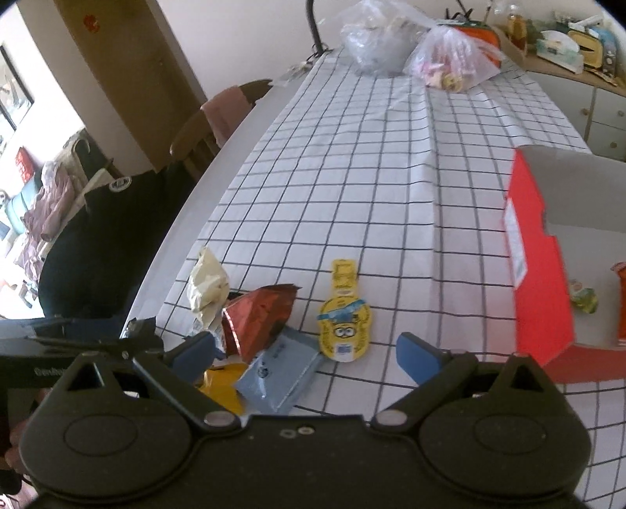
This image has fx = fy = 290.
Question: How far off is the spot at pixel (230, 369) from whoever took this picture (inches)?
Answer: 10.8

Question: What's the straight distance from the spot at pixel (493, 275) over to the spot at pixel (230, 369) (inches)?
Answer: 11.4

Question: Estimate the distance that separates the spot at pixel (161, 180) and the spot at pixel (223, 341). (Unit: inches)
Answer: 26.1

Question: How far from the spot at pixel (125, 284) is the spot at pixel (357, 222) (inches)?
Answer: 23.4

